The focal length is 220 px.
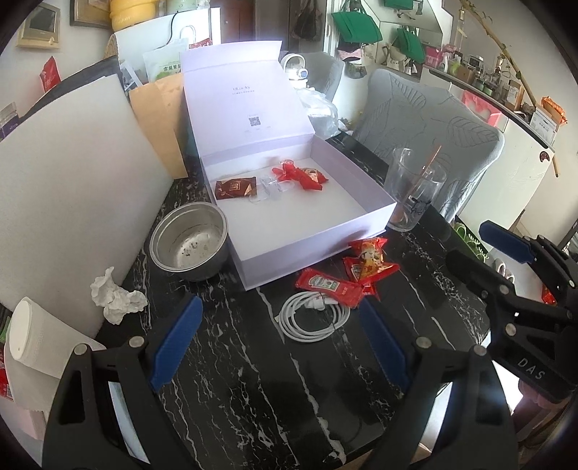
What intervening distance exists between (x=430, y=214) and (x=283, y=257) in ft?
1.02

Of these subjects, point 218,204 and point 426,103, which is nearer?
point 218,204

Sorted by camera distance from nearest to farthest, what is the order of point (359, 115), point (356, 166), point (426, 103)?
point (356, 166) → point (426, 103) → point (359, 115)

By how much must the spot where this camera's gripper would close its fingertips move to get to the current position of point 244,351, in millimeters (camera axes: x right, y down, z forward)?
(-39, 90, 77)

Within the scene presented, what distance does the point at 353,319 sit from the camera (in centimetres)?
23.3

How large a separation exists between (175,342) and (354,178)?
342 millimetres

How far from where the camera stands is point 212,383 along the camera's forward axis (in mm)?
182

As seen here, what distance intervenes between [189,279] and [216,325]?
0.201 feet

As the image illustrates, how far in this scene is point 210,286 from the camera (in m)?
0.26

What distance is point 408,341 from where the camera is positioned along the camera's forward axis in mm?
69

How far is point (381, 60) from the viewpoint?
5.545ft

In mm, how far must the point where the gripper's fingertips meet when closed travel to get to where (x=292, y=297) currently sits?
111

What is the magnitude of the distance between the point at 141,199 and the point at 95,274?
143mm

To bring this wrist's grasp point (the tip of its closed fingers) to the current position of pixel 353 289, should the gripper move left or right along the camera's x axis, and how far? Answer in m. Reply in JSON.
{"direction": "right", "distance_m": 0.083}

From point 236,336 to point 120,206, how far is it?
0.764ft

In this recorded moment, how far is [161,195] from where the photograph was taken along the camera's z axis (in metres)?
0.35

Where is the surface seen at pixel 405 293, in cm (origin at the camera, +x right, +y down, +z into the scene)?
(16.3, 7.9, 25.2)

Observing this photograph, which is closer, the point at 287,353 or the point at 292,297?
the point at 287,353

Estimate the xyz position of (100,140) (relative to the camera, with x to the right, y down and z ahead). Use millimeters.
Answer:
(-243, -124, 205)

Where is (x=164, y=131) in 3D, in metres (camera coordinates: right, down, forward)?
(-0.201, -0.175, 0.315)

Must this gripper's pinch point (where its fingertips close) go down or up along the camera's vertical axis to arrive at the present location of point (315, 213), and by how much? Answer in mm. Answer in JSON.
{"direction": "up", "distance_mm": 64}

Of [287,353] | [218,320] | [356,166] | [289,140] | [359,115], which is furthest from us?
[359,115]

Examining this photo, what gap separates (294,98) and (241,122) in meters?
0.13

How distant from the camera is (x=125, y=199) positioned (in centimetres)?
26.0

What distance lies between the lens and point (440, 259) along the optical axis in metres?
0.29

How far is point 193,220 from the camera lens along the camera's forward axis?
0.921ft

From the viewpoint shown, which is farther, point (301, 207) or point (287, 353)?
point (301, 207)
